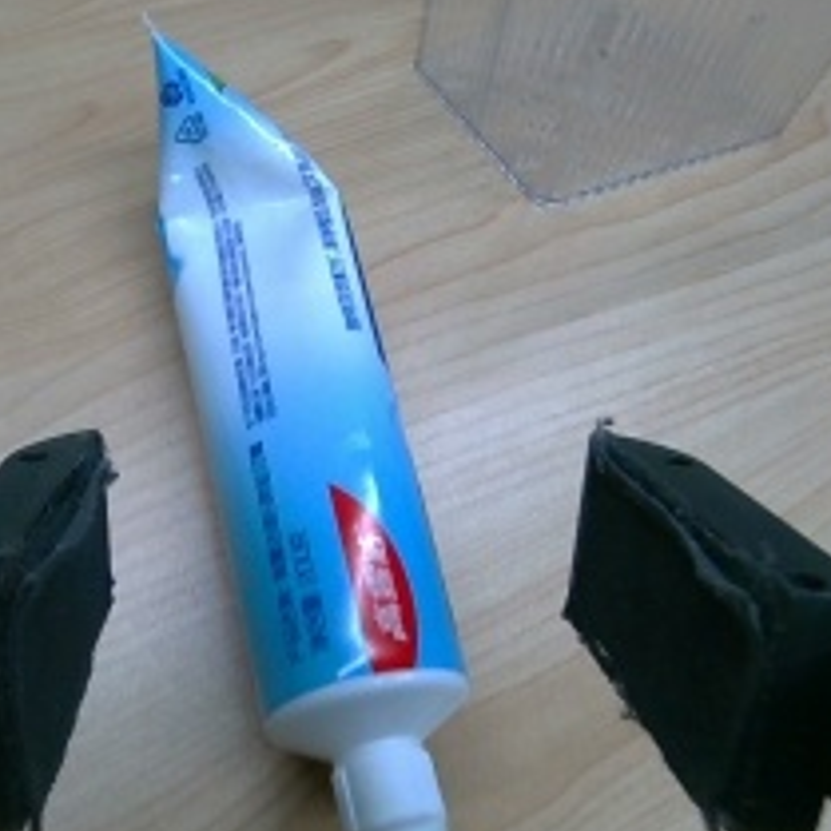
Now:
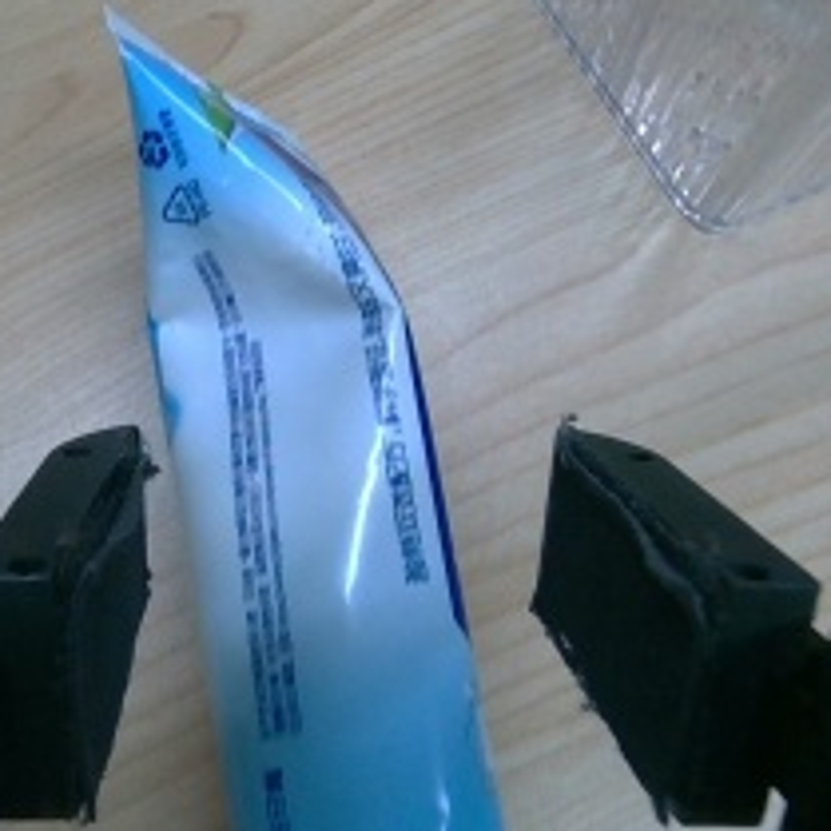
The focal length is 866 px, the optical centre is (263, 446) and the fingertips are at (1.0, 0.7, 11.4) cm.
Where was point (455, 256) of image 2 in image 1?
[373, 214]
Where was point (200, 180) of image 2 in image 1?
[203, 112]
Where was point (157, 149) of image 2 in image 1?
[174, 93]
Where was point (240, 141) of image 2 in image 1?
[229, 94]
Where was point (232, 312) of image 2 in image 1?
[220, 205]
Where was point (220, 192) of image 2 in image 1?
[215, 121]
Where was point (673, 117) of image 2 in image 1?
[514, 130]
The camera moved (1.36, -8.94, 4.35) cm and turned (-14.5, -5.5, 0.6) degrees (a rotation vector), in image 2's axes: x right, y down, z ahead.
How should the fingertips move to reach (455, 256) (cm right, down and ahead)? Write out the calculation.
Match in image 1: (373, 214)
Lens distortion: small
Without the rotation = (373, 214) rotated by (14.5, 5.5, -0.6) degrees = (472, -53)
Shift in y = -53 - 256 = -309 px
Pixels from centre = -53 - 446 = -499 px
Depth = (focal length * move down - pixels from centre * move ahead) / shift = (866 * (-8.94) - (-499) * 4.35) / (-309) = (-7742.04 - (-2170.65)) / (-309) = -5571.39 / (-309) = 18.0 cm
Right of the camera = (x - centre x) * depth / focal length = (455 - 263) * 18.0 / 866 = 4.0 cm
Down from the camera = (y - centre y) * depth / focal length = (256 - 446) * 18.0 / 866 = -3.9 cm
Offset = (right, down, depth) - fingertips = (4.0, -3.9, 18.0) - (1.0, 0.7, 11.4) = (3.0, -4.6, 6.6) cm
Is that point where the fingertips would close? no
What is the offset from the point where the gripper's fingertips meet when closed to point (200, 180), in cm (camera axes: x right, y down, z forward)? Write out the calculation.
Match in image 1: (203, 112)
Lens distortion: small
Without the rotation = (203, 112) rotated by (14.5, 5.5, -0.6) degrees = (279, -172)
Shift in y = -172 - 180 = -352 px
Pixels from centre = -172 - 446 = -618 px
Depth = (focal length * move down - pixels from centre * move ahead) / shift = (866 * (-8.94) - (-618) * 4.35) / (-352) = (-7742.04 - (-2688.3)) / (-352) = -5053.74 / (-352) = 14.4 cm
Right of the camera = (x - centre x) * depth / focal length = (200 - 263) * 14.4 / 866 = -1.0 cm
Down from the camera = (y - centre y) * depth / focal length = (180 - 446) * 14.4 / 866 = -4.4 cm
Offset = (right, down, depth) - fingertips = (-1.0, -4.4, 14.4) - (1.0, 0.7, 11.4) = (-2.0, -5.1, 3.0) cm
Is that point where the fingertips would close? no
